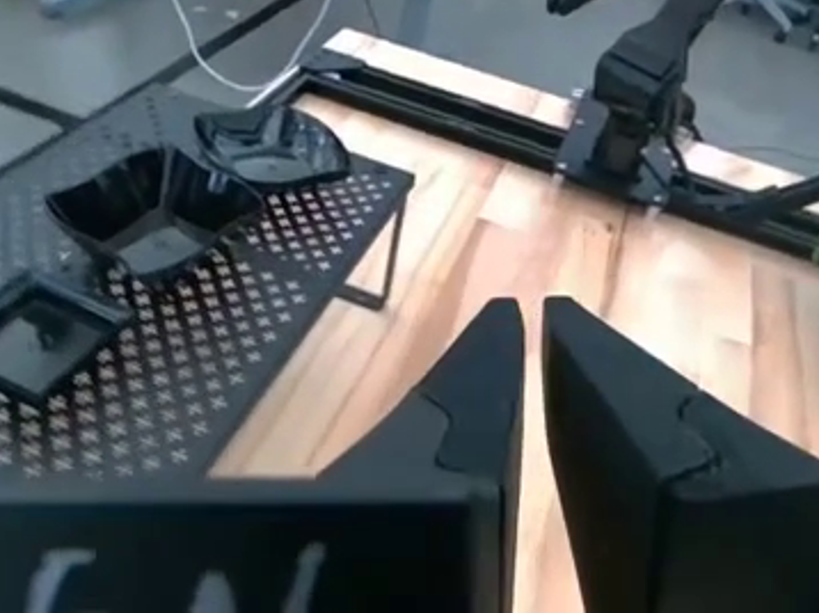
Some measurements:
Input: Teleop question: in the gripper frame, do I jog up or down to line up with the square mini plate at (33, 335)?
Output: down
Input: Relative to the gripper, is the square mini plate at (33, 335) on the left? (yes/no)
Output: yes
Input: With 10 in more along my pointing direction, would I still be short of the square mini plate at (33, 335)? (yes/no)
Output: no
